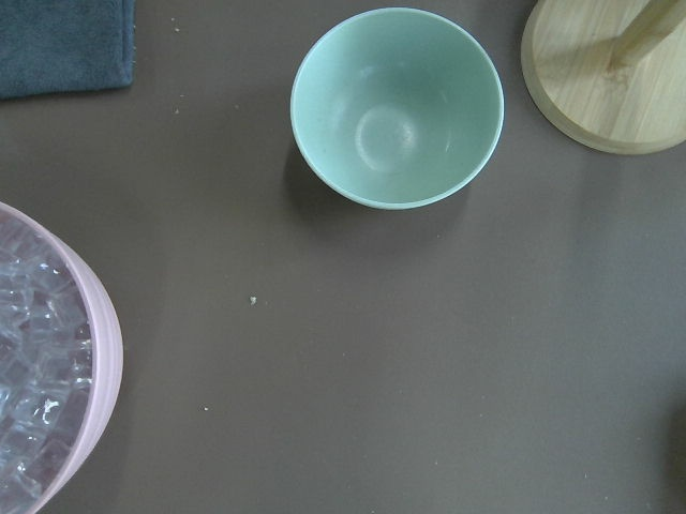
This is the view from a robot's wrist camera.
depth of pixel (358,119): 0.36 m
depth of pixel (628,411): 0.34 m
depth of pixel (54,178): 0.38 m
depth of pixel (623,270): 0.35 m
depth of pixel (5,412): 0.29 m
